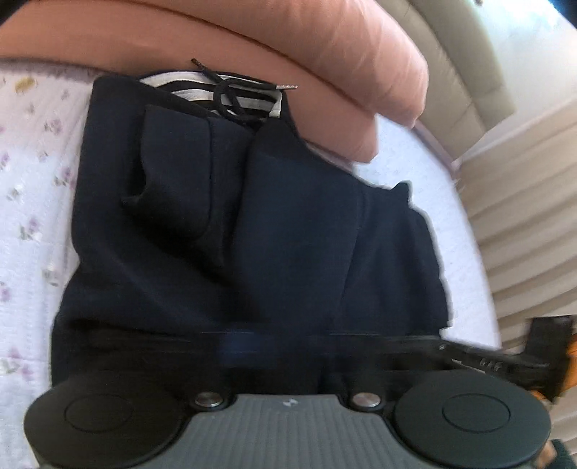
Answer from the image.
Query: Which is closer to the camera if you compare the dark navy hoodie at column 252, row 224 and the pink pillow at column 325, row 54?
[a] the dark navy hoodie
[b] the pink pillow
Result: a
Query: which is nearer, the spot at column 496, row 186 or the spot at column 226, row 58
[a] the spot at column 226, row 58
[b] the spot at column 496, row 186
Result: a
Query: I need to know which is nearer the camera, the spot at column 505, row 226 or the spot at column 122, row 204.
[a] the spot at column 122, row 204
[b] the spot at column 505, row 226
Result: a
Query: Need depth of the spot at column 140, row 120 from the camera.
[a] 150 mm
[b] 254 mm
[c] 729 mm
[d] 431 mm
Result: a
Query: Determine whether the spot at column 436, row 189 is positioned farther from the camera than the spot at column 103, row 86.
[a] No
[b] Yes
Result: b
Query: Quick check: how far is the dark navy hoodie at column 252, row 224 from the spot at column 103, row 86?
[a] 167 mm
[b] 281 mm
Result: a
